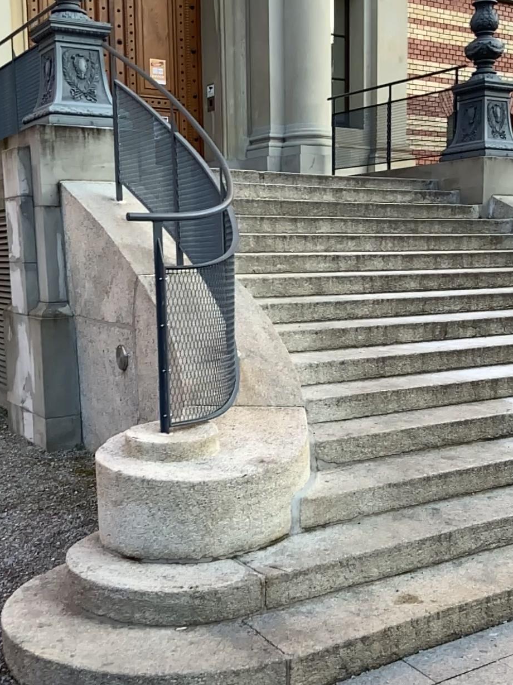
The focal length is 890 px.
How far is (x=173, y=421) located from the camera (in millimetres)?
3929

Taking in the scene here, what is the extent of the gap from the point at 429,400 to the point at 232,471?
1706mm

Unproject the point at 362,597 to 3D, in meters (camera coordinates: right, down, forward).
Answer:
(0.40, 0.98, 3.36)

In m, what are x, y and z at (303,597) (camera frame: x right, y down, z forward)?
(0.18, 0.97, 3.34)

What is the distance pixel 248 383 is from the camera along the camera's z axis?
14.4 feet

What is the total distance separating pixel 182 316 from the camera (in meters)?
3.79

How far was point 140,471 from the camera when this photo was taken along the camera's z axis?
3.41 metres

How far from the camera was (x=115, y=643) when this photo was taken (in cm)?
304

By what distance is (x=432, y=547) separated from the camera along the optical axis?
3723mm

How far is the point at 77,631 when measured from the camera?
314 centimetres

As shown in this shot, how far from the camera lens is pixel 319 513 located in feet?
12.5

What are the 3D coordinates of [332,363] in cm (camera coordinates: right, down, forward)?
(43, 11, 495)

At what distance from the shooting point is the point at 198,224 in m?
3.84
